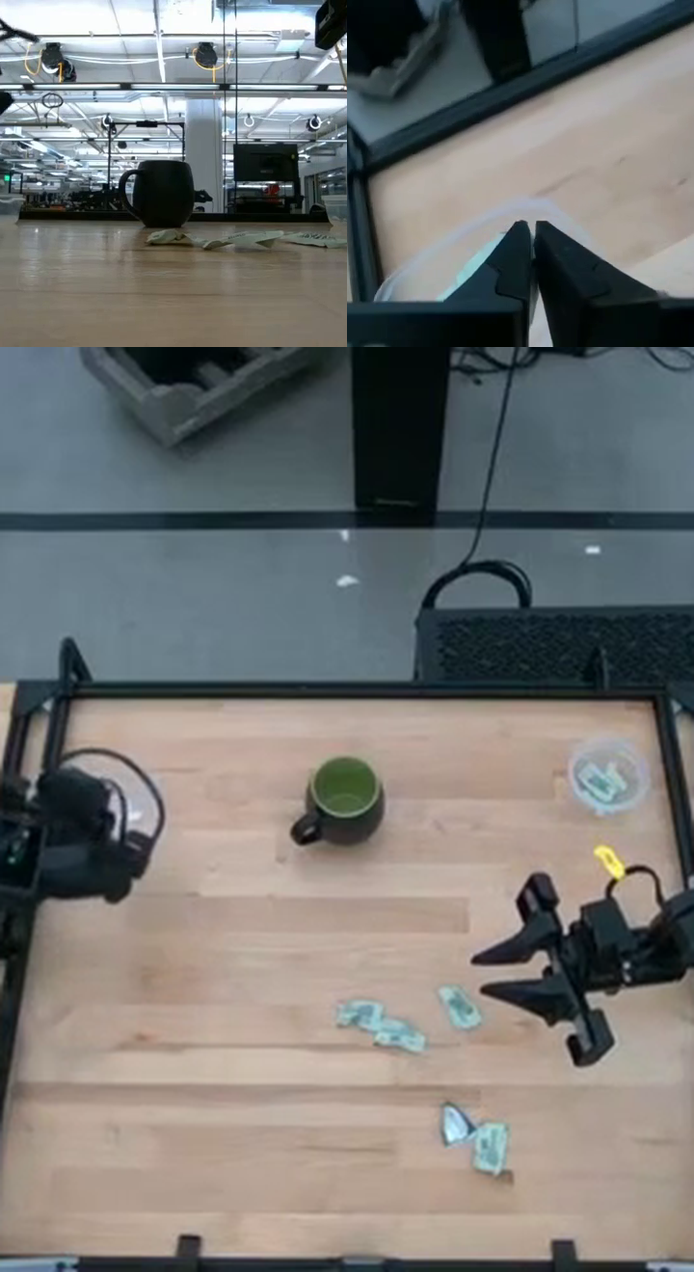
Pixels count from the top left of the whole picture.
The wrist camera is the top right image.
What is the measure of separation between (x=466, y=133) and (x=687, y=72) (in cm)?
25.2

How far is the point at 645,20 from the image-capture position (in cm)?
40.1

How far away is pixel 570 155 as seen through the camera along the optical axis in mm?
311

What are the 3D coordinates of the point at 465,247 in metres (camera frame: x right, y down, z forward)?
(-0.049, 0.064, 0.270)

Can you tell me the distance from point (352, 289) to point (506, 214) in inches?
5.57

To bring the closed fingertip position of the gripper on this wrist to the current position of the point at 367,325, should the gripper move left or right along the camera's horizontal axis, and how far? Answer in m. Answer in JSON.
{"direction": "left", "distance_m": 0.020}

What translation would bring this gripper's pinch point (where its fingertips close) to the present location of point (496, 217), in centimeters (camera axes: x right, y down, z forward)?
(-2.5, 2.0, 17.3)

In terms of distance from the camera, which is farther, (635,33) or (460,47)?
(460,47)

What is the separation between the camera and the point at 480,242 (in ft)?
0.887

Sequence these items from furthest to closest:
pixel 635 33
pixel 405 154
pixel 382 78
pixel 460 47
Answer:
pixel 460 47
pixel 382 78
pixel 635 33
pixel 405 154

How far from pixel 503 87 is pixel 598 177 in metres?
0.162

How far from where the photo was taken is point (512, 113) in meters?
0.358

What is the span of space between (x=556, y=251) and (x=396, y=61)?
1.997 m

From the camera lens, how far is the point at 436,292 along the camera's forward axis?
24.9cm

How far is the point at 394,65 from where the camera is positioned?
1791mm

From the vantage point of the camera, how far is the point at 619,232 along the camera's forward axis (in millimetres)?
258

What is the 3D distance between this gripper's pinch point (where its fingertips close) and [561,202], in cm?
17.5

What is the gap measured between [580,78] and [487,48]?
1378 millimetres

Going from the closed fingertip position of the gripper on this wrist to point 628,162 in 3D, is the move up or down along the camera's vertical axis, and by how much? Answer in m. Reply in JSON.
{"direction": "up", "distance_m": 0.031}

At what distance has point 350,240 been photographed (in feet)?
0.890

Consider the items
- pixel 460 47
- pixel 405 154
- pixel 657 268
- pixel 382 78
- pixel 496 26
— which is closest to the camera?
pixel 657 268

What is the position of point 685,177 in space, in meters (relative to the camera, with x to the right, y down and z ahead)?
(0.142, 0.004, 0.278)

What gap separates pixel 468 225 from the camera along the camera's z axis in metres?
0.282

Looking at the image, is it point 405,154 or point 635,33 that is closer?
point 405,154

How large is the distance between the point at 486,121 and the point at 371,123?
1.561m

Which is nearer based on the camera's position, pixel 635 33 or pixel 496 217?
pixel 496 217

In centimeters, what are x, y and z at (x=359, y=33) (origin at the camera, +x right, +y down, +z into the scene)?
(-87.6, -75.5, 163.3)
